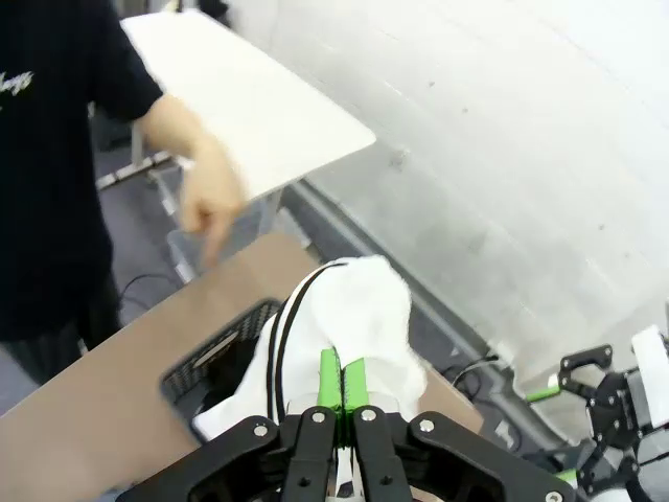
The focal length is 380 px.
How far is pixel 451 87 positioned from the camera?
54.46 inches

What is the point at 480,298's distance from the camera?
5.672ft

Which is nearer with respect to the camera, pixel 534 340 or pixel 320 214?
pixel 534 340

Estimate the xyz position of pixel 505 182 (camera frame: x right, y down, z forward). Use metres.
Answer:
(0.696, -0.285, 1.406)

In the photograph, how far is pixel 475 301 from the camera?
176.0 cm

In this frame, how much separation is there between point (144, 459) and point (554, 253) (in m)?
1.533

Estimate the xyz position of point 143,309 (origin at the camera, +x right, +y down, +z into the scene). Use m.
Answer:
(-0.816, 0.241, 1.477)

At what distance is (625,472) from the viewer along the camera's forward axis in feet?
0.754

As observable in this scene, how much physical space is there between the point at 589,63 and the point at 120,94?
1360 mm

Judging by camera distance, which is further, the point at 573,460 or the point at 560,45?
the point at 573,460

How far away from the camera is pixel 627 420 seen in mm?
250

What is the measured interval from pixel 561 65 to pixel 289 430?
1432mm

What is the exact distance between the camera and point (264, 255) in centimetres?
75.2

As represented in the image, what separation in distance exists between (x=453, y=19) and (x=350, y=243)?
1.256m

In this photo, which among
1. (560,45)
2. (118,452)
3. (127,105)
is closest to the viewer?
(118,452)

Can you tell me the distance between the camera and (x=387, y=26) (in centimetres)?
142.7

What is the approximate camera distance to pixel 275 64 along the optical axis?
1.274m

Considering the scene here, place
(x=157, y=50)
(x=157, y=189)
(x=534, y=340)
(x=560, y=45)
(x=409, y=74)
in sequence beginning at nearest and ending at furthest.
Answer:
(x=560, y=45)
(x=157, y=50)
(x=409, y=74)
(x=534, y=340)
(x=157, y=189)

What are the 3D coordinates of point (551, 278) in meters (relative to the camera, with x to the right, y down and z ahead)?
(0.930, 0.110, 1.427)

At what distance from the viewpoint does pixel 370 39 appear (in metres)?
1.514

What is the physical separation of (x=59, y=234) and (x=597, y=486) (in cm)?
77.9

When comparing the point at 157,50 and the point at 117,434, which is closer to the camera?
the point at 117,434

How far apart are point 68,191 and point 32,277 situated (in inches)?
6.27
